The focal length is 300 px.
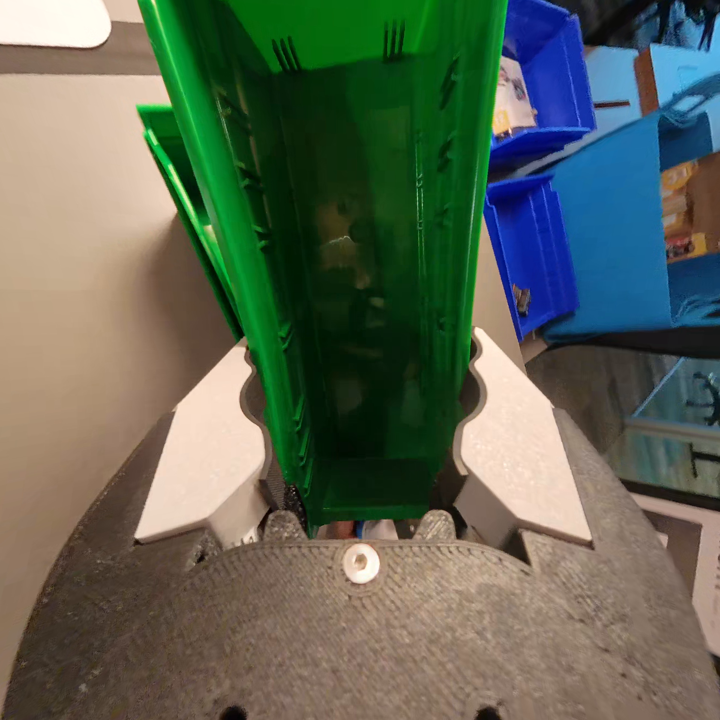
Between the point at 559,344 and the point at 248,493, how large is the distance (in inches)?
49.31

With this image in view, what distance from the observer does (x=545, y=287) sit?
0.685m

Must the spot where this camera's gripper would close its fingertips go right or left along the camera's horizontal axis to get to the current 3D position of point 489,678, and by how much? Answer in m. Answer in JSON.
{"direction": "right", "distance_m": 0.017}

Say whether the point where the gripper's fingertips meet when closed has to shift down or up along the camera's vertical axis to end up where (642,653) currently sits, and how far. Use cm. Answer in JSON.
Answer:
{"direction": "down", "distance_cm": 5.9}

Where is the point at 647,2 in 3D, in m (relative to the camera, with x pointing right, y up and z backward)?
(0.811, 1.008, -0.853)

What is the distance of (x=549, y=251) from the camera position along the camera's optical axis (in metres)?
0.656

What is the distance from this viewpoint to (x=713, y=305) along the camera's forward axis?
2.137 ft

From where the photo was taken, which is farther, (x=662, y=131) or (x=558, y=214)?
(x=662, y=131)

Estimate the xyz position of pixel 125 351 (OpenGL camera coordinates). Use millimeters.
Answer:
(-222, 8, -286)

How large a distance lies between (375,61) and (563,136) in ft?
2.119

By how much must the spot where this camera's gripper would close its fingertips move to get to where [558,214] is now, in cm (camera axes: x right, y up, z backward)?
(40.7, 28.2, -46.7)

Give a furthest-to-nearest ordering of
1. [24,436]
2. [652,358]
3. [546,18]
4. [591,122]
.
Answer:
[652,358] → [591,122] → [546,18] → [24,436]

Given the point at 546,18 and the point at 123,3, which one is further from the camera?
the point at 546,18

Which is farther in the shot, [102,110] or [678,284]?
[678,284]

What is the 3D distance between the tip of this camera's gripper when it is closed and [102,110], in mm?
345

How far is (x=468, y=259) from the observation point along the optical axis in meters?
0.105

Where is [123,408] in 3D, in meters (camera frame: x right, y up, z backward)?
(-0.223, -0.046, -0.285)

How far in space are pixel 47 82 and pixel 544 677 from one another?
465 millimetres

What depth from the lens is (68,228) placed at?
0.268 m

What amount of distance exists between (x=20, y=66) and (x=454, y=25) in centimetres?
37.5

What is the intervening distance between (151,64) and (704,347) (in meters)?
1.332

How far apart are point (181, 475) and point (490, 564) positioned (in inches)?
2.58

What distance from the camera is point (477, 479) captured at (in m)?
0.068

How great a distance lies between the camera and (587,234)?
2.028ft

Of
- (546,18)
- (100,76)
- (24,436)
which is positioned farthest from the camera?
(546,18)

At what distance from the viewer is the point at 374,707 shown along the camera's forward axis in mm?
37

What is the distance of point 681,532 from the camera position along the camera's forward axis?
51.0cm
